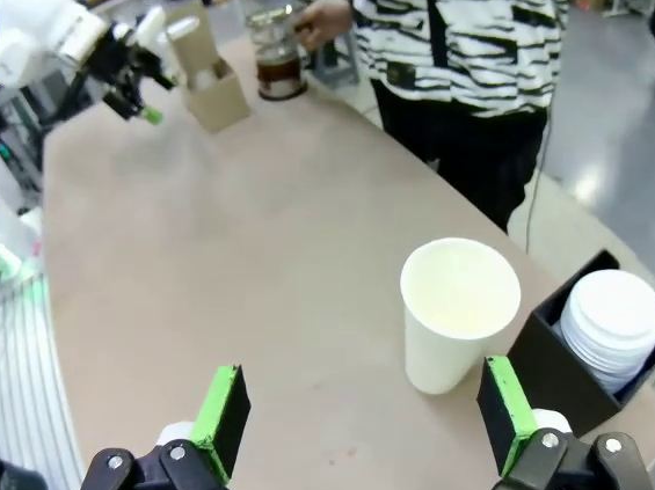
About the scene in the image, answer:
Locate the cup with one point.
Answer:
(455, 319)

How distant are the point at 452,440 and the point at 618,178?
200.3 cm

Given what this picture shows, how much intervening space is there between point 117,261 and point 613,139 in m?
2.452

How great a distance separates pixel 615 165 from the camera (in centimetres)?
181.9

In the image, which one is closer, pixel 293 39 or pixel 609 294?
pixel 609 294

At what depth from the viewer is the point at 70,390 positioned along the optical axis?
452 mm

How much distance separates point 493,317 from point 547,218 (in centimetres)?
158.4

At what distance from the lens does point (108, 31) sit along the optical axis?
50.9 cm

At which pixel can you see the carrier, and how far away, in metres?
(205, 75), 0.749 metres

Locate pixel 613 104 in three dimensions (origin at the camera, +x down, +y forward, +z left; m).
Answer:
(-0.928, 2.167, -1.826)

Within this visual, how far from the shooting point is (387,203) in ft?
1.885

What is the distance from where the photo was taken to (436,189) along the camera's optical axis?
0.581 m

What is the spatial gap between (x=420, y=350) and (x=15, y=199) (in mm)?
2705

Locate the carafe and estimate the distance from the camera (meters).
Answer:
[275, 58], 0.722 meters

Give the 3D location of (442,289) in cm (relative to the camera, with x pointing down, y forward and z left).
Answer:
(3.6, 34.1, -9.5)

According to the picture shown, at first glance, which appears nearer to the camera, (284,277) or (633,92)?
(284,277)

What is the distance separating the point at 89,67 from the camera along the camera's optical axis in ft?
1.717

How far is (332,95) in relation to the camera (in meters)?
0.765

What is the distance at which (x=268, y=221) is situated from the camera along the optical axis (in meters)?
0.582

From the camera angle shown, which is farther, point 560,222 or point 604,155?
point 604,155
